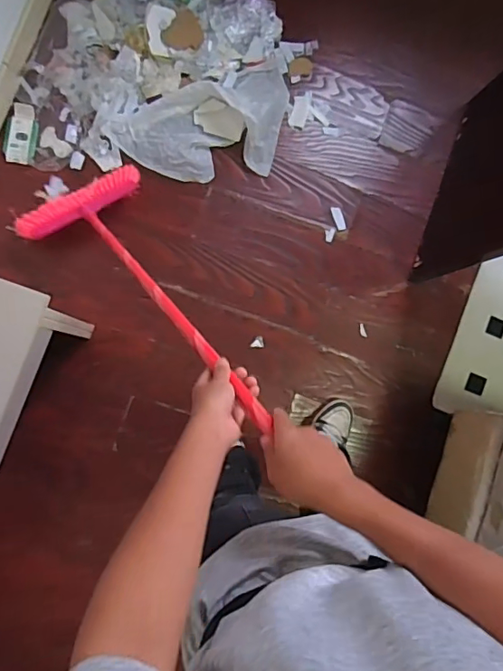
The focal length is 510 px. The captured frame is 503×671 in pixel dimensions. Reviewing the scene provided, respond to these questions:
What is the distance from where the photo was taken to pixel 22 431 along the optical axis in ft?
4.120

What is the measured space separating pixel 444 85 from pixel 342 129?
36.3 centimetres

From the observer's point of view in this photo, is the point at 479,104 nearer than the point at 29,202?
No

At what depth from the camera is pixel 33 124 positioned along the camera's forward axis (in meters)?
1.319

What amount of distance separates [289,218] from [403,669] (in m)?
1.213

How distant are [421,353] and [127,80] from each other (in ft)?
3.533

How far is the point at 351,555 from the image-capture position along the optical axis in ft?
1.592

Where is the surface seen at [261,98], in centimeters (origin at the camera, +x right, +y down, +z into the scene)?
(2.7, -61.8, 131.9)

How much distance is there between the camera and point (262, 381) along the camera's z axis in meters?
1.345

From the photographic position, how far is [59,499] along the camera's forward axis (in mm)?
1312

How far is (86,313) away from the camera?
129.8 cm

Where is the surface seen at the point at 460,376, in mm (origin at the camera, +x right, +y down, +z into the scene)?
(586, 115, 1418)

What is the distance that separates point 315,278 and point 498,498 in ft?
2.271

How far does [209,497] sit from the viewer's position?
1.624ft

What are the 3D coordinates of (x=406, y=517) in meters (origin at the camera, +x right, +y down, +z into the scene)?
(0.128, 0.150, 0.418)

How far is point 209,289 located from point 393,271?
51.6 cm

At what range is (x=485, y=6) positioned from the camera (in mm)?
1431

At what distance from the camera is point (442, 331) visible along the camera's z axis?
55.95 inches

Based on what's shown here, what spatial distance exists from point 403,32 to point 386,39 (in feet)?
0.167

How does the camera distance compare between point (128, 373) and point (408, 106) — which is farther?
point (408, 106)
